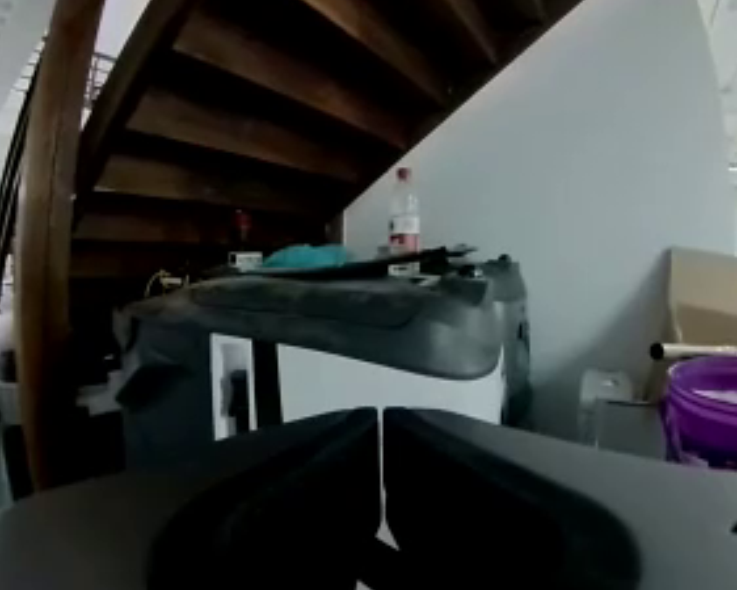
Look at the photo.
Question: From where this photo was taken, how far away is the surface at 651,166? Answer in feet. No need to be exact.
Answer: 4 ft.

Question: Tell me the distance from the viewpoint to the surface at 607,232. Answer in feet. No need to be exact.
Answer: 5 ft.

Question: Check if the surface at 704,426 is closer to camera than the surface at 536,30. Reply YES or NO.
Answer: YES.

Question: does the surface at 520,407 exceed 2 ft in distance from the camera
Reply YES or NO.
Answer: YES.

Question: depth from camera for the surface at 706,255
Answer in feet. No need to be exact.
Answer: 4 ft.

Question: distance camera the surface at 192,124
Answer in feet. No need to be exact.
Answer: 4 ft.

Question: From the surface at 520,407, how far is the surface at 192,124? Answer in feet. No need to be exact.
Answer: 5 ft.

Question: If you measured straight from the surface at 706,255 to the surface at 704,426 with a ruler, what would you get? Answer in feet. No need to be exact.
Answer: 5 ft.

